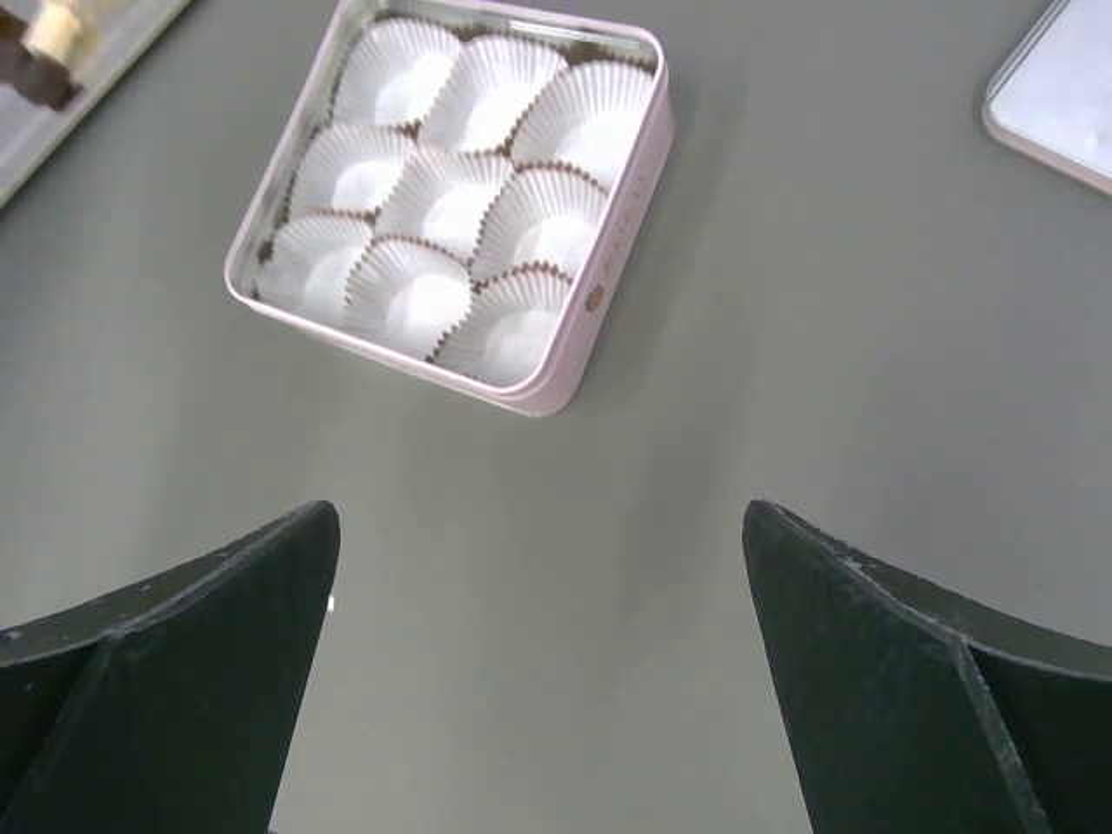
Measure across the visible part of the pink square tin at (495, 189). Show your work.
Real span ≈ 18.9 cm
Edge pixels: (294, 112), (631, 242)
Apparent span = √((631 - 294)² + (242 - 112)²) = 361 px
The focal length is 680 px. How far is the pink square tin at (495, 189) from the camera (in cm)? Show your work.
Distance = focal length × real span / apparent span = 680 × 18.9 / 361 = 35.6 cm
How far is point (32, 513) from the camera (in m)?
0.418
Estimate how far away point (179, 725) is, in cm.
8.6
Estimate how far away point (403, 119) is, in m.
0.379
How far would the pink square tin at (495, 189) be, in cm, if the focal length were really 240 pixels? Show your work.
Distance = focal length × real span / apparent span = 240 × 18.9 / 361 = 12.6 cm
